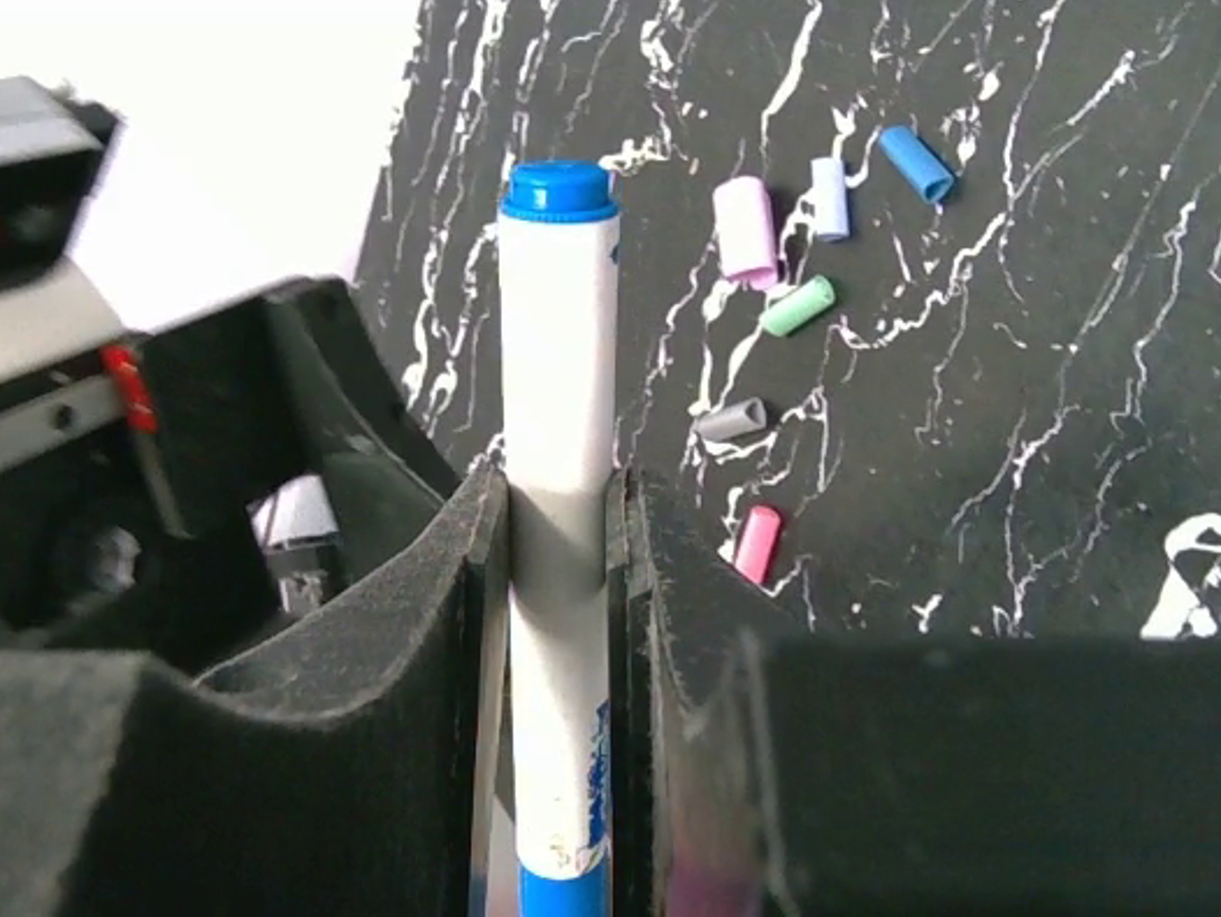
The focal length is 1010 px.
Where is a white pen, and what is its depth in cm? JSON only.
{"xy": [555, 214], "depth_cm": 12.6}
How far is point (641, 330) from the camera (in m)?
0.48
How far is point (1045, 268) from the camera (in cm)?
32.6
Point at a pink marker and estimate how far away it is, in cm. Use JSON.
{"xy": [746, 230], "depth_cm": 40.8}
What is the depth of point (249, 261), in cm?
72.6
